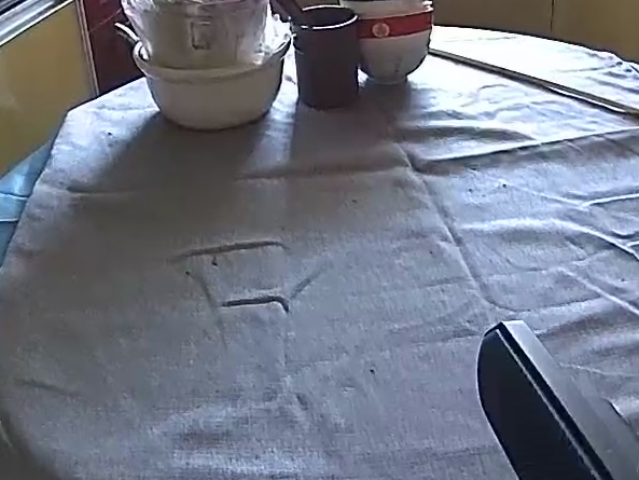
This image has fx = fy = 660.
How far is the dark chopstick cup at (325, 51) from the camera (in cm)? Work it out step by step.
Actual span ≈ 12.6 cm
Endpoints: (325, 5), (327, 109)
Apparent span = √((327 - 325)² + (109 - 5)²) = 104 px
Depth = focal length · actual span / apparent span = 660 · 12.6 / 104 = 80.0 cm
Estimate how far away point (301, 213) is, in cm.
59.8
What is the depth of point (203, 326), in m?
0.481
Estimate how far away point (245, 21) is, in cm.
71.3
